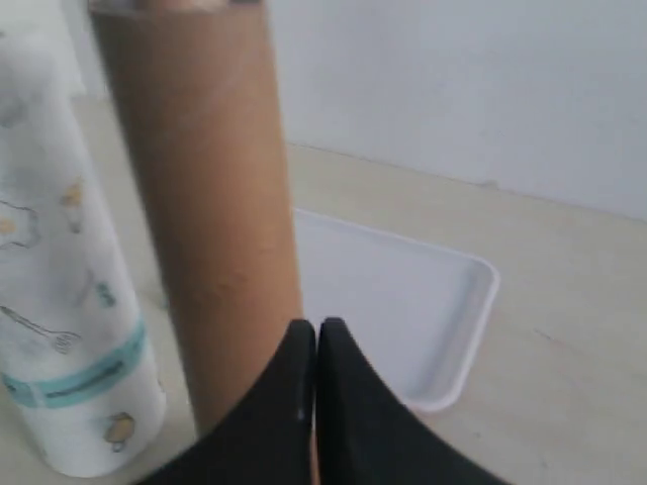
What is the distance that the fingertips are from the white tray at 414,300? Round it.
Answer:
0.34 m
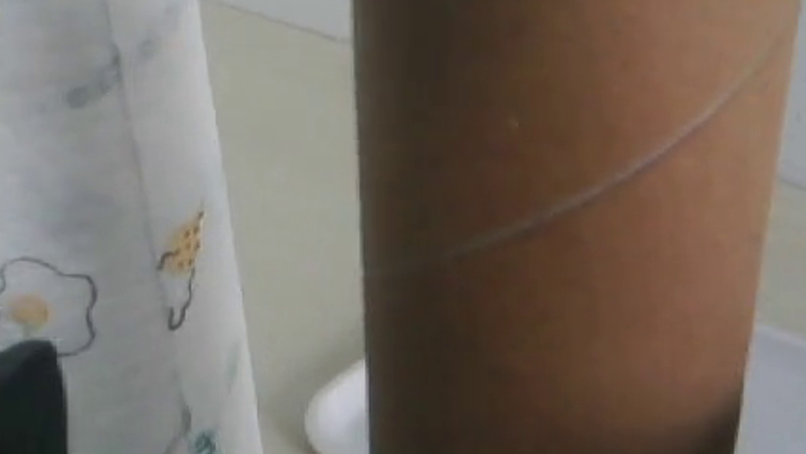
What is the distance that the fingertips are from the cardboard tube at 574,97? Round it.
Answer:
0.05 m
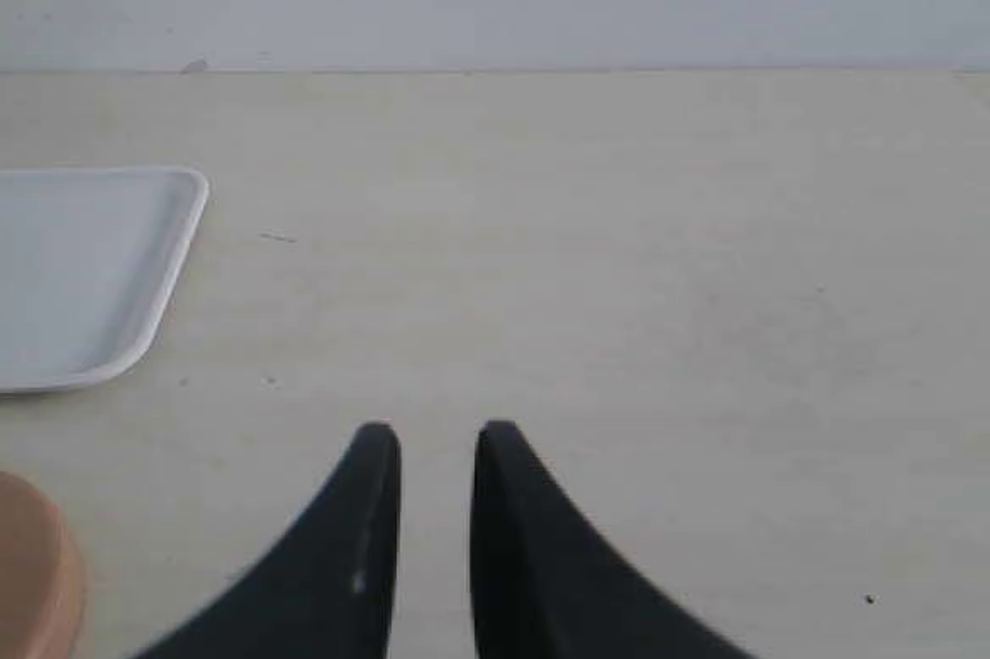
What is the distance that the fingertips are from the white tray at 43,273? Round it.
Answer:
0.40 m
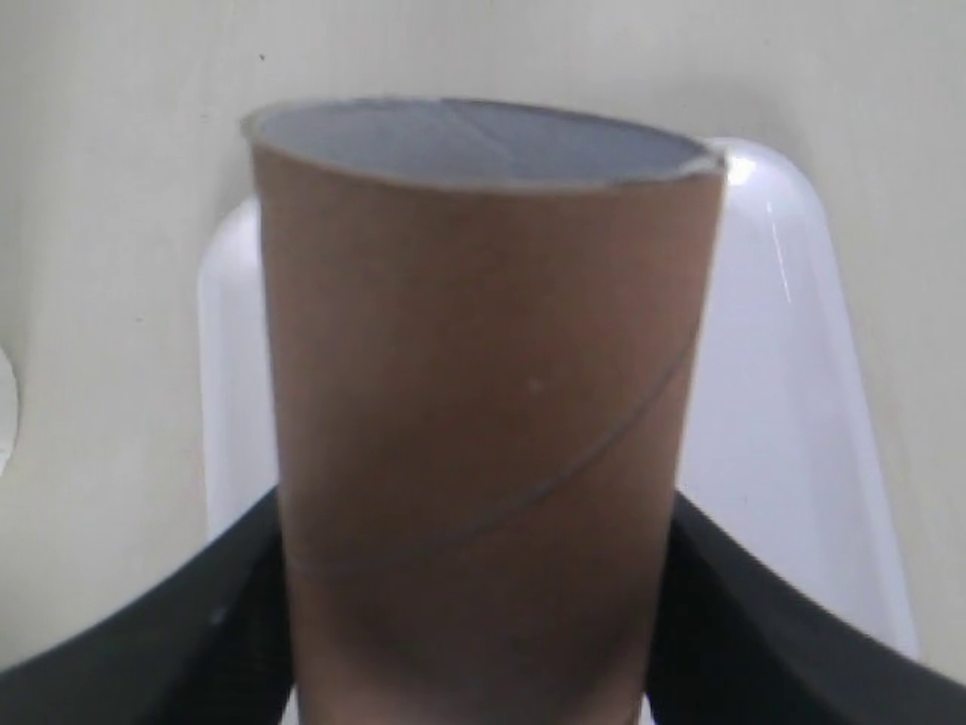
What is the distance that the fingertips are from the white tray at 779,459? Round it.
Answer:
0.14 m
